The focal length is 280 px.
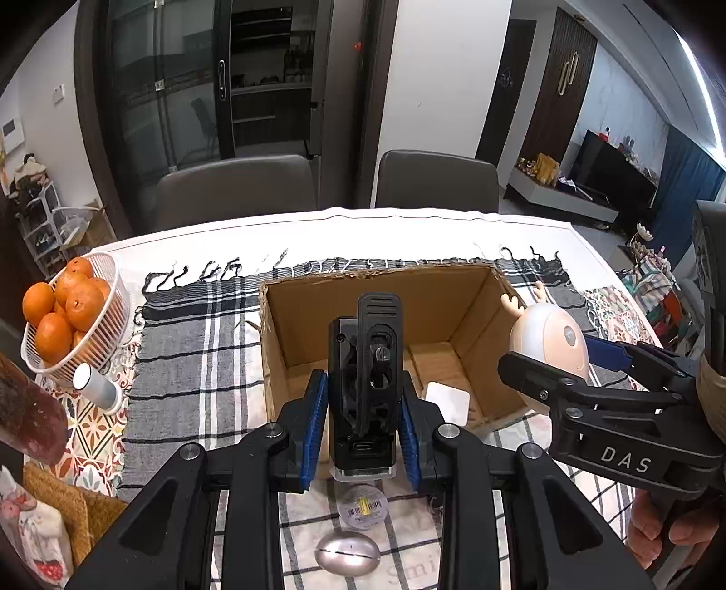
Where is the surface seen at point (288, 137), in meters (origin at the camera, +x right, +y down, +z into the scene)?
(-0.821, -1.965, 2.697)

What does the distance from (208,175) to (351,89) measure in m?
1.121

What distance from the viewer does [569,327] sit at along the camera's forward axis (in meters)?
0.130

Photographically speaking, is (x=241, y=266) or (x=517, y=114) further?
(x=517, y=114)

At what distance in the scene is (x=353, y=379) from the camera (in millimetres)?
101

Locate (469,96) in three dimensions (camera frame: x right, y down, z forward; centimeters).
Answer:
(57.0, -109.7, 105.1)

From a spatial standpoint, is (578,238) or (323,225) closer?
(323,225)

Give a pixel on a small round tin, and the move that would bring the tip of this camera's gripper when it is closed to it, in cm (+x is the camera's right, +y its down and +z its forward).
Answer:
(363, 506), offset (0.4, 16.0, 9.4)

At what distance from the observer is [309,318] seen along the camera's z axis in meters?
0.263

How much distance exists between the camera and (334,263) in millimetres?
459

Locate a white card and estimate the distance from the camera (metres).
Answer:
(447,402), 0.286 metres

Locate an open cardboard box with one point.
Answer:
[272, 354]

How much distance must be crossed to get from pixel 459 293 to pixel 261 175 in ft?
1.541

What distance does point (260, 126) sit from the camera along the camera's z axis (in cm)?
251.4

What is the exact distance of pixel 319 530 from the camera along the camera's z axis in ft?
0.710

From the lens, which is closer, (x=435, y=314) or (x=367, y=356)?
(x=367, y=356)

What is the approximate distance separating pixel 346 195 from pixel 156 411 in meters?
1.661

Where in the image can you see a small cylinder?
(95, 386)

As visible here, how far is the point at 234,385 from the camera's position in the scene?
309 millimetres

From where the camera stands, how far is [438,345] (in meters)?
0.366

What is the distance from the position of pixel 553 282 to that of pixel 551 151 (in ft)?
9.008
